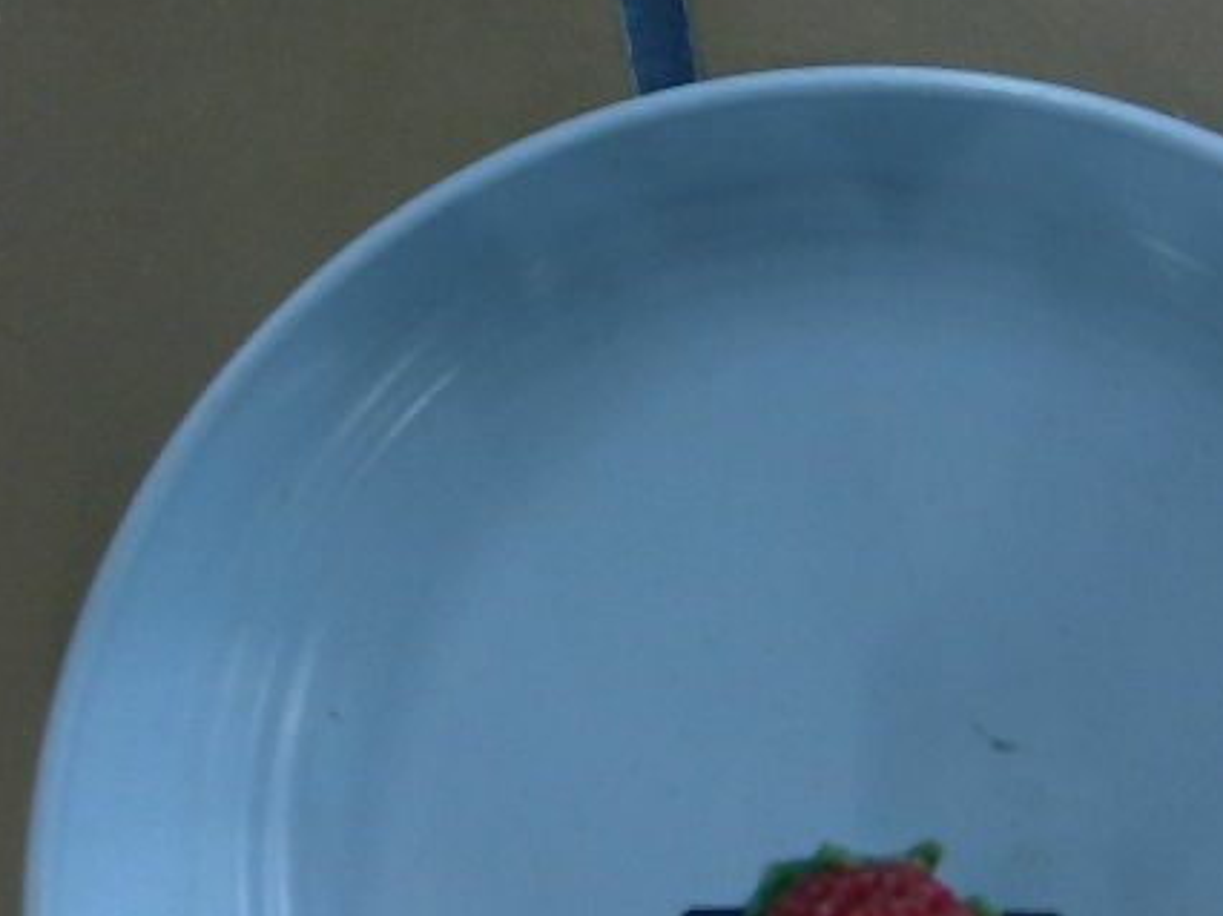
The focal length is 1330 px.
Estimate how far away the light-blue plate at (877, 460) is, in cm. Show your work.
Actual span ~ 9.7 cm
Edge pixels: (852, 70), (852, 842)
Apparent span = 842 - 70 = 772 px
Depth = focal length * actual span / apparent span = 1330 * 9.7 / 772 = 16.7 cm
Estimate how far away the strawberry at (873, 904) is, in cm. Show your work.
Actual span ~ 2.3 cm
Edge pixels: (753, 904), (963, 904)
Apparent span = 963 - 753 = 210 px
Depth = focal length * actual span / apparent span = 1330 * 2.3 / 210 = 14.6 cm
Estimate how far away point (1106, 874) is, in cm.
16.3
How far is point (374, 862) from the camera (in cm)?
17.5
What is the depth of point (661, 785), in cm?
17.2
